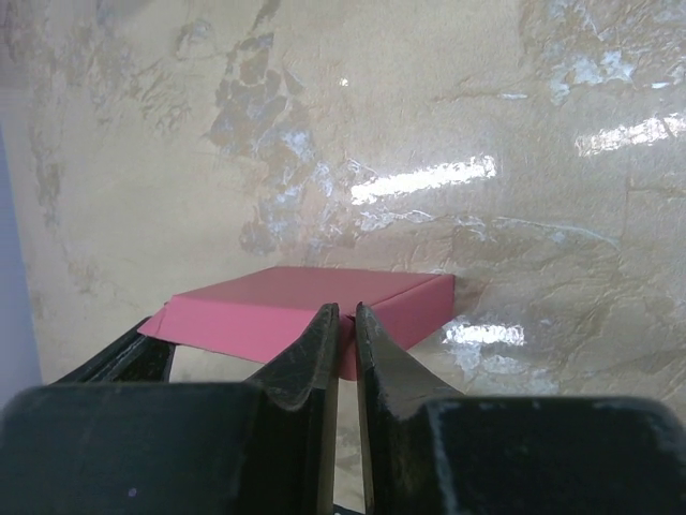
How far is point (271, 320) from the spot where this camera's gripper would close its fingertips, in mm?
40

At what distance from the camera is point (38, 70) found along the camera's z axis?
0.498 metres

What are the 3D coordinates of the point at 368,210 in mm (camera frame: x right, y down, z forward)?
(9, -30, 238)

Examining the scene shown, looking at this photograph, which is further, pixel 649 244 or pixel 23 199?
pixel 23 199

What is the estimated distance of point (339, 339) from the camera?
0.437 ft

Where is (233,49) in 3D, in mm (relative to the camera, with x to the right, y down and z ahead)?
(-82, -148, 290)

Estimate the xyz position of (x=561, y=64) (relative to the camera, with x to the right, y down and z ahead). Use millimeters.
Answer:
(87, -83, 173)

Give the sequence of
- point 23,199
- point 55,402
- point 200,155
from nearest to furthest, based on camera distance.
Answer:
point 55,402 → point 200,155 → point 23,199

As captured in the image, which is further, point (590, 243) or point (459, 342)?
point (459, 342)

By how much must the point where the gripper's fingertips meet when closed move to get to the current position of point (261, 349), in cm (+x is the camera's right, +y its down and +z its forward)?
(-3.6, 1.8, 2.6)

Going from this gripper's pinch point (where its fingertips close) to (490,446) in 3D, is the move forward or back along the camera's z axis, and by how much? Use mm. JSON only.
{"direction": "back", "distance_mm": 114}

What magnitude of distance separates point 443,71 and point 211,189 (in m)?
0.196

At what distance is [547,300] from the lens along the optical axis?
0.187 metres

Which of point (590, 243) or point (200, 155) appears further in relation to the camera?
point (200, 155)

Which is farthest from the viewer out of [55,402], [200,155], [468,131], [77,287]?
[77,287]

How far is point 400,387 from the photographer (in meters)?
0.076

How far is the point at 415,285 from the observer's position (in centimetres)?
18.8

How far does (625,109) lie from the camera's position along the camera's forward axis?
16.2cm

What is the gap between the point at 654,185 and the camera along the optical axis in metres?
0.159

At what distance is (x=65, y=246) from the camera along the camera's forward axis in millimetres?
507

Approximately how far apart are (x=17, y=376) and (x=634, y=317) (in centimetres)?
76.1

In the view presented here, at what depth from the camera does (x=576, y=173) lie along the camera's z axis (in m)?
0.174

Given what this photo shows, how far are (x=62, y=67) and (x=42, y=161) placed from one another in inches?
5.11

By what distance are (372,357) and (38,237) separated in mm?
635

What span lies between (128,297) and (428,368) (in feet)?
1.362

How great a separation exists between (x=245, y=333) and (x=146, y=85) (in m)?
0.289

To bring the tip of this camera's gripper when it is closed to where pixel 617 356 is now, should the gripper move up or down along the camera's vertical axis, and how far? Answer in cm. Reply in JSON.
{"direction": "down", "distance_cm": 2.0}
